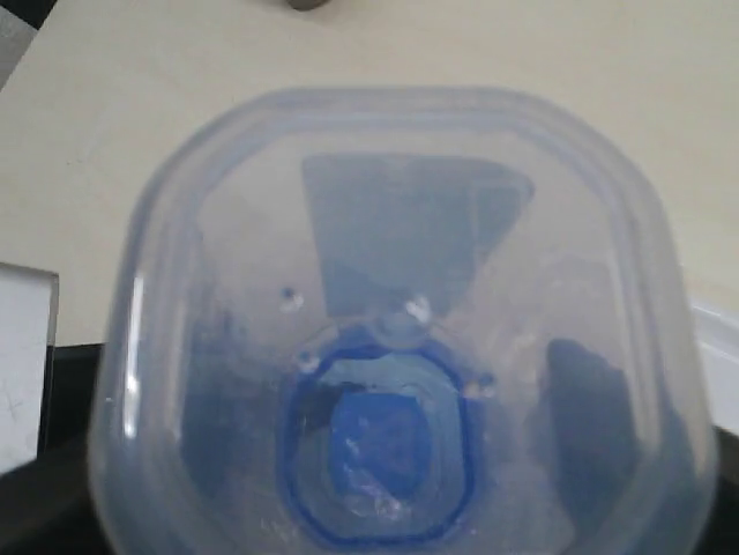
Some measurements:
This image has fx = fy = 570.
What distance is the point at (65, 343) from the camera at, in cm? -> about 48.9 centimeters
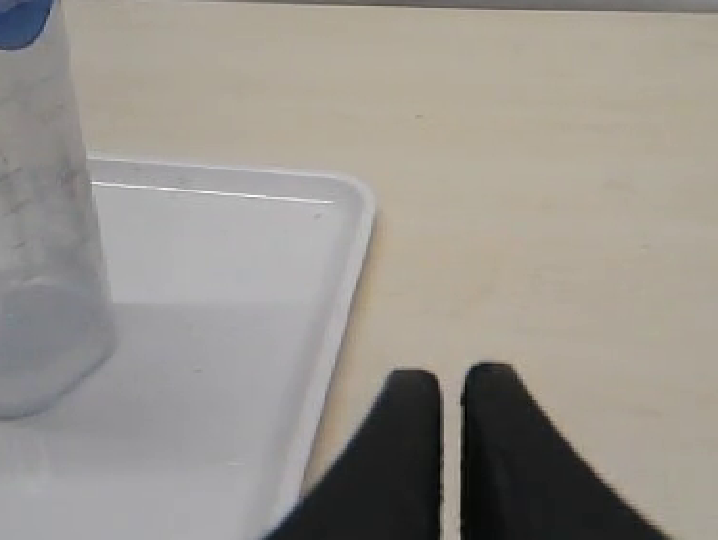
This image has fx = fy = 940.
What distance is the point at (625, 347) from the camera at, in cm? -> about 39.8 centimeters
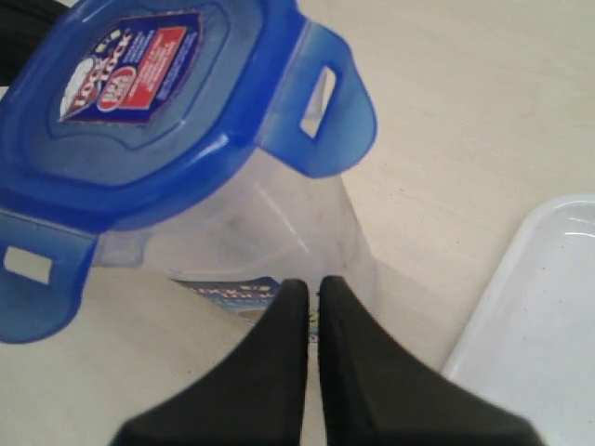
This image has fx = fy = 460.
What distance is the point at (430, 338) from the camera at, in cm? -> about 23.4 centimeters
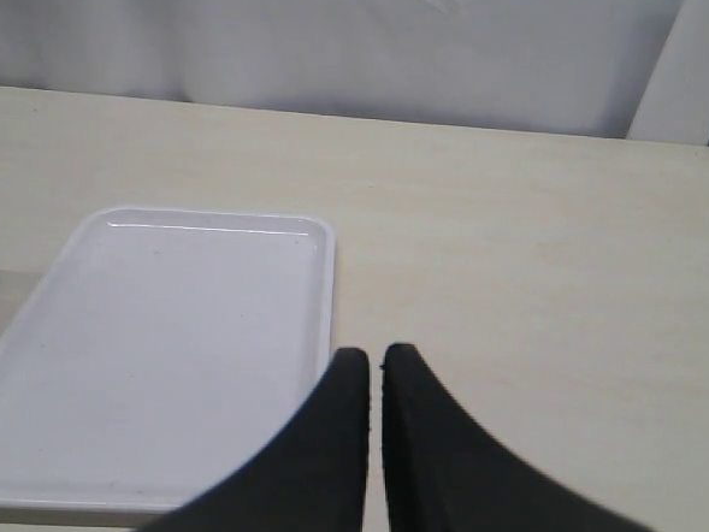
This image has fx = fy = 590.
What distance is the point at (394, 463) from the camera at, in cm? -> about 9.9 centimeters
